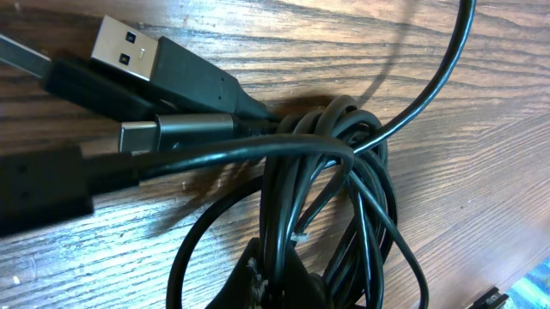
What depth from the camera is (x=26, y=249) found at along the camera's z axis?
8.0cm

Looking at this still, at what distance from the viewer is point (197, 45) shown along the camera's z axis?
0.080 metres

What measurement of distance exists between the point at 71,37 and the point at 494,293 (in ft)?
1.892

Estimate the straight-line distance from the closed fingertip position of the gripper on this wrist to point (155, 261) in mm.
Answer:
45

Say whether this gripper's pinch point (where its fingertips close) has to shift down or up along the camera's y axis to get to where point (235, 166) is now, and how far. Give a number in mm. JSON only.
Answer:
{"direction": "up", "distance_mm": 30}

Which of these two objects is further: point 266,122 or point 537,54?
point 537,54

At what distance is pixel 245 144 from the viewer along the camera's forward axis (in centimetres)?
6.6

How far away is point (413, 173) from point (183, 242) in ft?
0.456

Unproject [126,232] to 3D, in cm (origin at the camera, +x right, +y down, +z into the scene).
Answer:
(-5.0, 2.6, 9.3)

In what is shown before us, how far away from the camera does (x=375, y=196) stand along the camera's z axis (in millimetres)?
124

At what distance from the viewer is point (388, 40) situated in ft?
0.383

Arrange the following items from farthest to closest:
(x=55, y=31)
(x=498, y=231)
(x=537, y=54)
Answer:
1. (x=498, y=231)
2. (x=537, y=54)
3. (x=55, y=31)

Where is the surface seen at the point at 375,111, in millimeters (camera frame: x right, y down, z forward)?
(46, -20, 130)

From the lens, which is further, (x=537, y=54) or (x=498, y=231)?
(x=498, y=231)

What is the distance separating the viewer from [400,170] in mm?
162

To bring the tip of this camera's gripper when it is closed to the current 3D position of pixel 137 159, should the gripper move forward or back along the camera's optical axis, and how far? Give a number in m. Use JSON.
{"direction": "back", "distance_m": 0.038}

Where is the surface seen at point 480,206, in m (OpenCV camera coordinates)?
(0.190, 0.048, 0.256)

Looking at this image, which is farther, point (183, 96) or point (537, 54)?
point (537, 54)

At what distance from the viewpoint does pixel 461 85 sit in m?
0.158

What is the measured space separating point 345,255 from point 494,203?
0.737 feet

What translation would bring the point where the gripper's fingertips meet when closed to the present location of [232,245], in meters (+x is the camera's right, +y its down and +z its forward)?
(-0.018, 0.005, 0.024)

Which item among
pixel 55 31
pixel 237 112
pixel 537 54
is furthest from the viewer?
pixel 537 54

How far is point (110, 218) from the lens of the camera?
88 millimetres

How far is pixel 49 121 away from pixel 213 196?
5.4cm

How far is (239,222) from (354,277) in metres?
0.066

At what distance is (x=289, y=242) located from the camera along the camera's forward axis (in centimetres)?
7.9

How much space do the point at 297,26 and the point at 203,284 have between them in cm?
11.0
